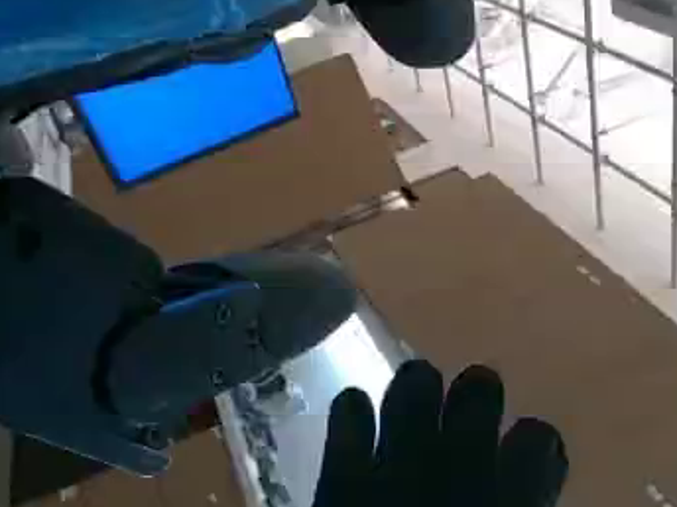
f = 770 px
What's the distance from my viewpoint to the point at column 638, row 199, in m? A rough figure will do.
3.89 m
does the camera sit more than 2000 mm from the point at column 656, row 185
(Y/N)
Y
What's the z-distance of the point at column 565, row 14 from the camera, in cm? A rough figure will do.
400 cm
